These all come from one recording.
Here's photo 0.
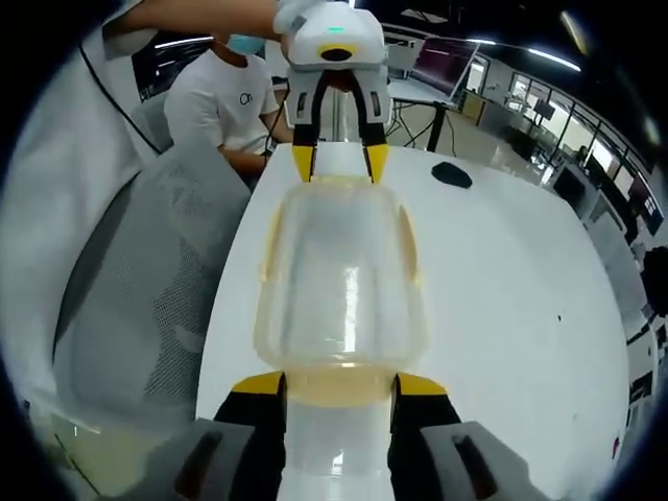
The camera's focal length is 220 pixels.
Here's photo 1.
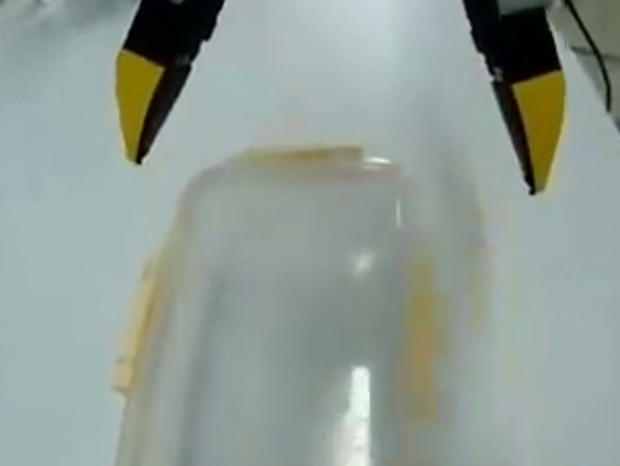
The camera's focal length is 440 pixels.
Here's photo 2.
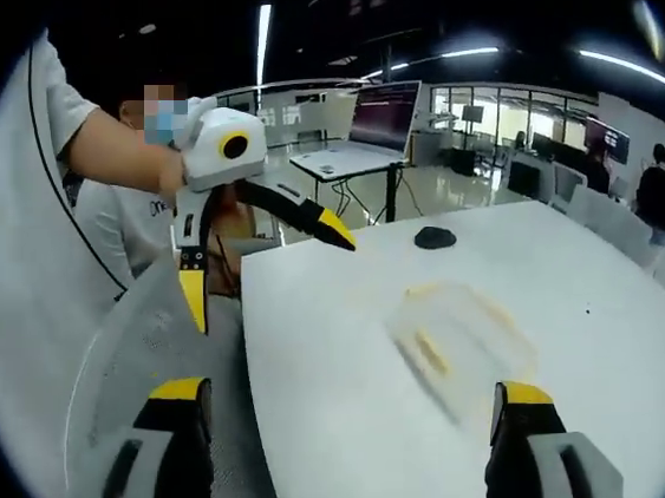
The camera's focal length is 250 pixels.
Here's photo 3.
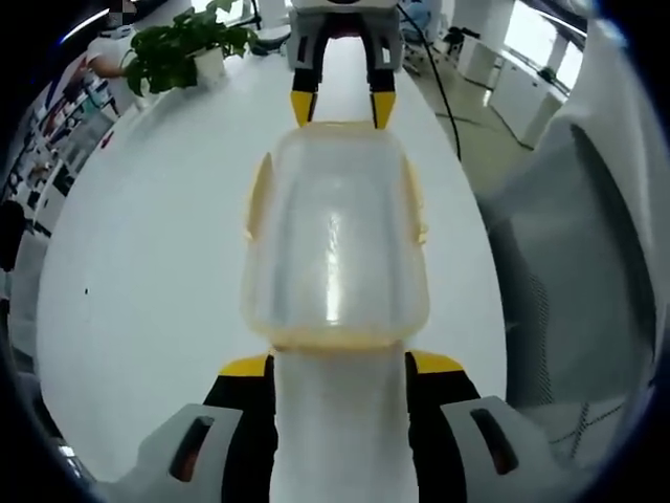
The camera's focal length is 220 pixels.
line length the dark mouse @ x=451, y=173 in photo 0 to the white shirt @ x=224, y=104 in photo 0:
69.5 centimetres
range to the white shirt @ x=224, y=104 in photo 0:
49.8 centimetres
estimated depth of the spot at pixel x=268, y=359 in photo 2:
30.8 centimetres
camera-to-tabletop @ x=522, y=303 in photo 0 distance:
26.7 centimetres
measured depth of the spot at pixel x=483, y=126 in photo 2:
385.9 centimetres
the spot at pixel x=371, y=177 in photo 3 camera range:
24.6 centimetres
